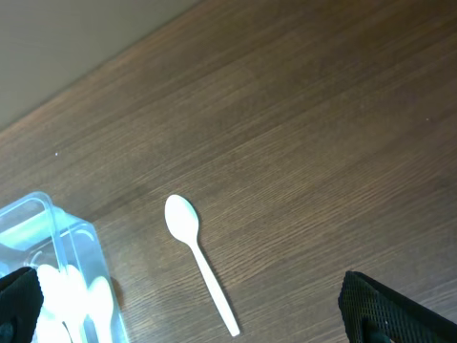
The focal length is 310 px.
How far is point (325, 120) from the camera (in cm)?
36.5
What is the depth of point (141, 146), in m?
0.424
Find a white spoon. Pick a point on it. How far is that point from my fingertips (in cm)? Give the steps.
Where the fingertips would meet: at (189, 284), depth ≈ 9.5 cm
White spoon: at (100, 307), depth ≈ 35.1 cm
Forward = object depth - fingertip depth = 35.1 - 9.5 = 25.6 cm
Right of the fingertips ≈ -10.2 cm
Down from the fingertips ≈ 12.0 cm
Straight-line distance = √(forward² + right² + down²) = √(25.6² + (-10.2)² + 12.0²) = 30.1 cm
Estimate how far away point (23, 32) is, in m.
0.409
